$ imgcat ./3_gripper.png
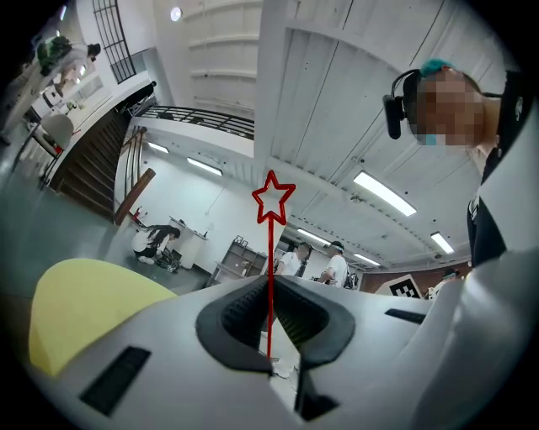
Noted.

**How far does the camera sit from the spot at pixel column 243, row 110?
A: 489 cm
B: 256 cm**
A

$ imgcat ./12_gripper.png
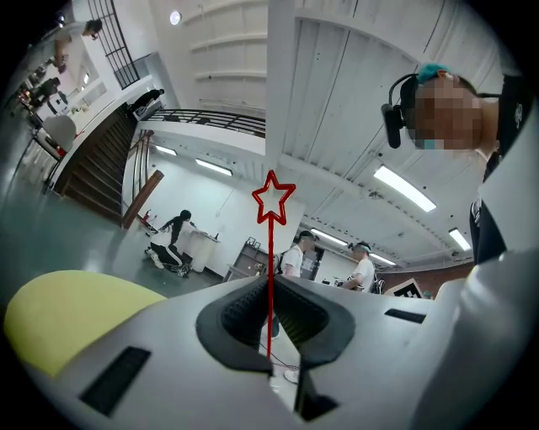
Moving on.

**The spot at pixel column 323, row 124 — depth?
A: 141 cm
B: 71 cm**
A

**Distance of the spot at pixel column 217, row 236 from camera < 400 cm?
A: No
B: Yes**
B

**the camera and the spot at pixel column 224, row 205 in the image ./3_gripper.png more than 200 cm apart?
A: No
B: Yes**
B

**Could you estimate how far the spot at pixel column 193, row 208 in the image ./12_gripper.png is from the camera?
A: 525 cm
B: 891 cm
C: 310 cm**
C

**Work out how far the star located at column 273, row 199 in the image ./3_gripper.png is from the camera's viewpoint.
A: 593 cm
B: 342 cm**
B

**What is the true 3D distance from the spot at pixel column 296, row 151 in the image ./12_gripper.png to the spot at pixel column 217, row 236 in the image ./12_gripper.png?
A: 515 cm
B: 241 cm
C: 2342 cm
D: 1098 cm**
B

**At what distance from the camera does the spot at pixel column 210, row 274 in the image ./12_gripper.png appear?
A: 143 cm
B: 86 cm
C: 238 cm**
C

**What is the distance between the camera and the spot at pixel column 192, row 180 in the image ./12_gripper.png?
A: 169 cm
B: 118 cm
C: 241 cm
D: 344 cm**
D

